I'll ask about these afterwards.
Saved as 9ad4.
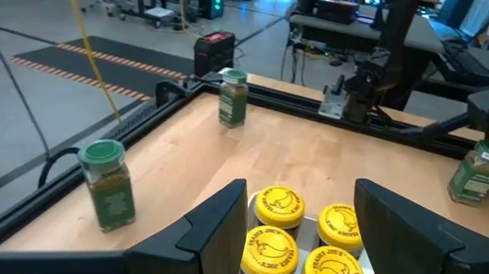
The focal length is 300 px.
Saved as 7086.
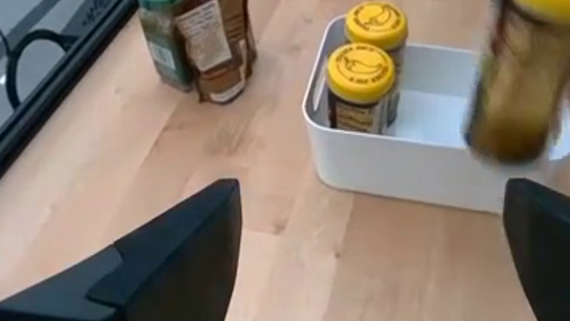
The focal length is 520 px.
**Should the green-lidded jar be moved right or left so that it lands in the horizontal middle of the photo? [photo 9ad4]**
right

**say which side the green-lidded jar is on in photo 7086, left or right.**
left

